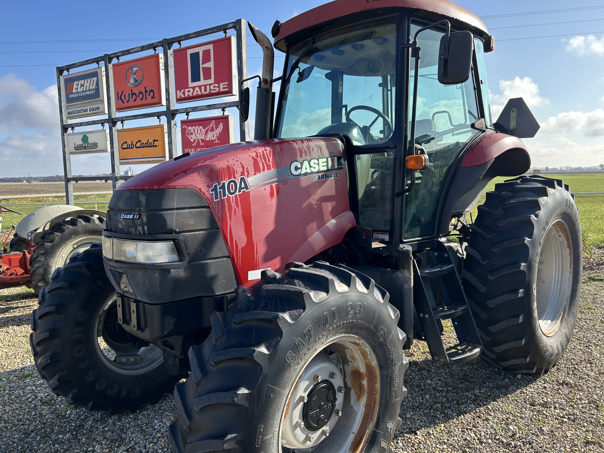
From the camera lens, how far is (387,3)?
2.61 meters

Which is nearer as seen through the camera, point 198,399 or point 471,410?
point 198,399

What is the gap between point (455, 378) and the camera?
131 inches

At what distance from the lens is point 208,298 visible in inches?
86.1

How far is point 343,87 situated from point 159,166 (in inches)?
54.8

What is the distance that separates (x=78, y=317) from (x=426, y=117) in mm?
2672

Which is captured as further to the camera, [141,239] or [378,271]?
[378,271]

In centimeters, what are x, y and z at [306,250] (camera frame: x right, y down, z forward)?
(2, 14, 247)

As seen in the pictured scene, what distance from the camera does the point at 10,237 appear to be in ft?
34.8

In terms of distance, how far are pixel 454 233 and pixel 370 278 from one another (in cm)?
167

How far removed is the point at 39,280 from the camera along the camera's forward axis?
16.7ft

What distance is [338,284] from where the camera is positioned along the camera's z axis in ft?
6.65

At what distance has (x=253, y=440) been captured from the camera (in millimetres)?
1694

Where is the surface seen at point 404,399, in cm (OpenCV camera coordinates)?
(73, 123, 303)

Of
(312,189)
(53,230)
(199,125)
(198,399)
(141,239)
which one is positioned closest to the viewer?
(198,399)

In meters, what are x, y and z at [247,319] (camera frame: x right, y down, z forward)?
(-0.23, 0.40, 1.80)

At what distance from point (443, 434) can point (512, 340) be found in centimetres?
86

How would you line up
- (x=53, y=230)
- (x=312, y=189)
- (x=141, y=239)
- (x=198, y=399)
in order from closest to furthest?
(x=198, y=399), (x=141, y=239), (x=312, y=189), (x=53, y=230)

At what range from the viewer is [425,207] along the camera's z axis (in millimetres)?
3105

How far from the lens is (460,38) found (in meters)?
2.40

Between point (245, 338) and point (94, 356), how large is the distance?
1.55m

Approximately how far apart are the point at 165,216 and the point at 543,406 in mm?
2799

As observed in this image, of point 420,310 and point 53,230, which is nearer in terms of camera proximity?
point 420,310
